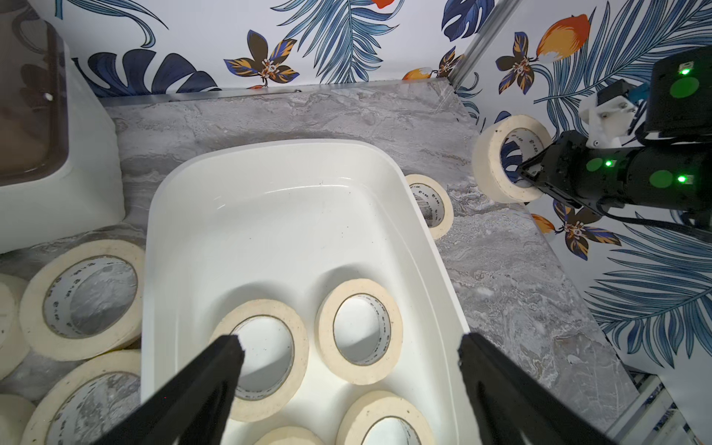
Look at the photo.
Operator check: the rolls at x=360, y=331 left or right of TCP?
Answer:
Going by the photo, right.
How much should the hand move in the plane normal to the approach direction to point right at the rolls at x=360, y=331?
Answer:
Move 14mm right and 218mm down.
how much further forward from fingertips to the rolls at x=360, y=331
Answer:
180mm forward.
